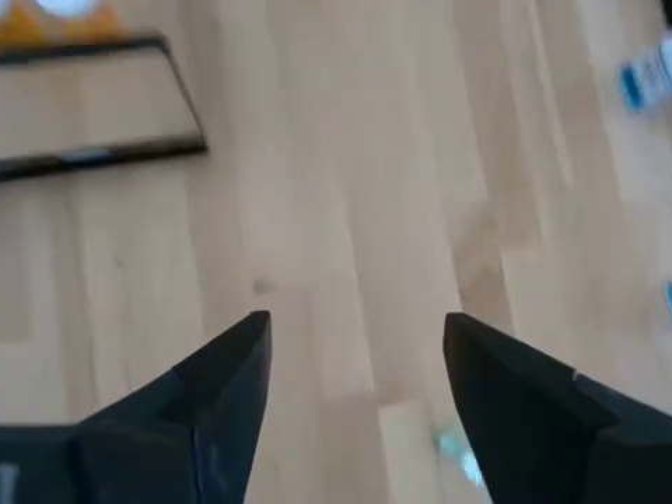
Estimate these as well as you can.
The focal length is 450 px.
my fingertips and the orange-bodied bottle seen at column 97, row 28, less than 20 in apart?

Yes

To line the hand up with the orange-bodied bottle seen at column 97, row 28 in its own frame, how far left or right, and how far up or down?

Left 6.9 in / up 3.5 in

